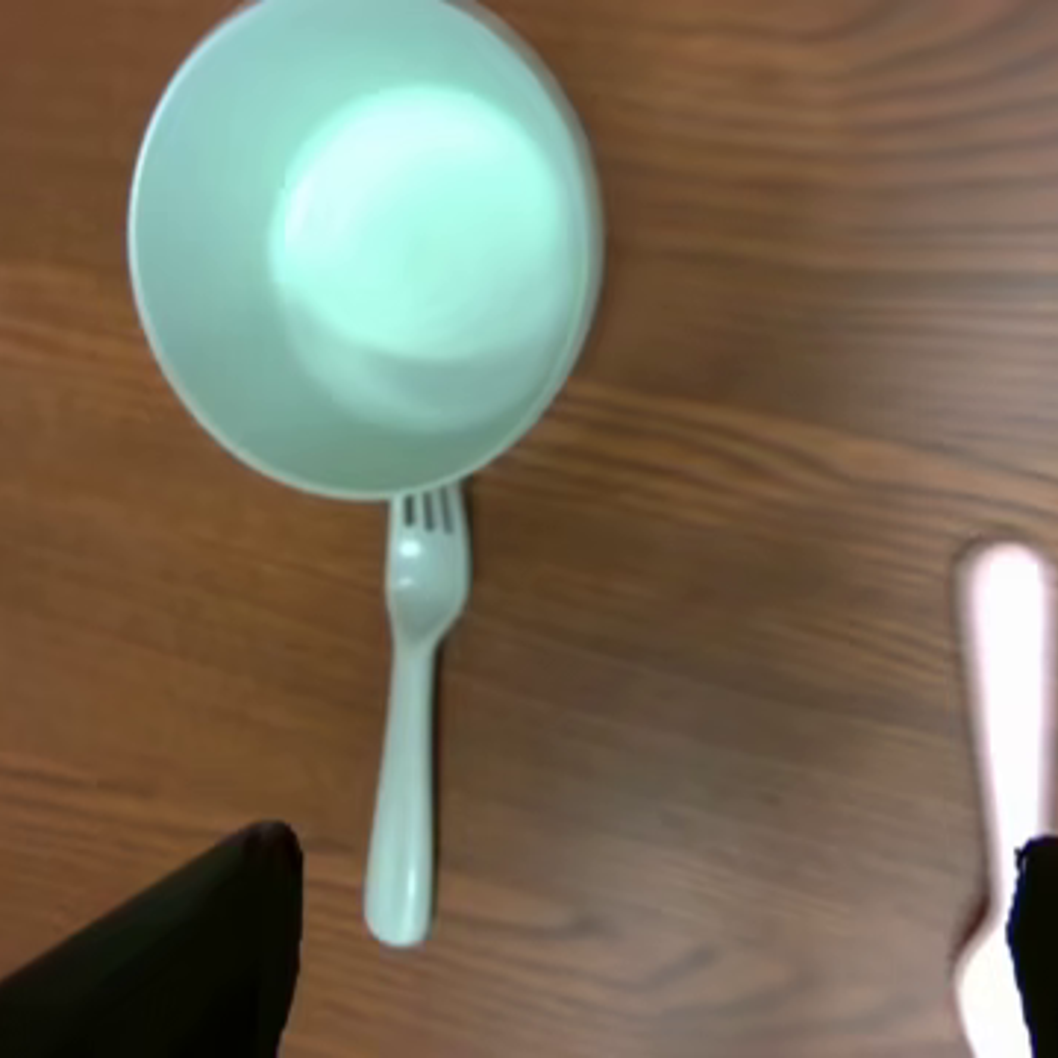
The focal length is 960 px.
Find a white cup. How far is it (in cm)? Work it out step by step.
Position in the image: (362, 236)
Endpoints: (130, 249), (601, 249)
Size in the image = 601 - 130 = 471 px
Real size ~ 12.0 cm
Depth = focal length * real size / size in the image = 960 * 12.0 / 471 = 24.5 cm
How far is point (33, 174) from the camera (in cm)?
28.8
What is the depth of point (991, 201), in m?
0.241
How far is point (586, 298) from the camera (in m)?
0.248
